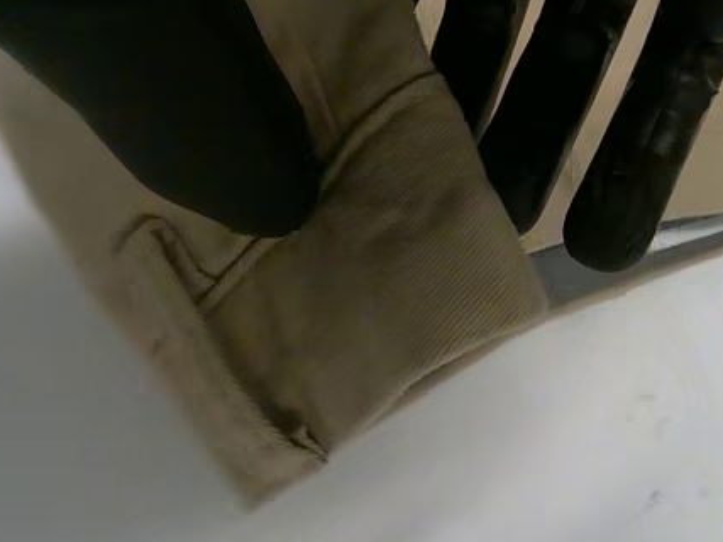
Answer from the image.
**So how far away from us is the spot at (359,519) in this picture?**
18.7 cm

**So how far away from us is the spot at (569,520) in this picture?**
21.2 cm

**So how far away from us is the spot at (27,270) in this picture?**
17.1 cm

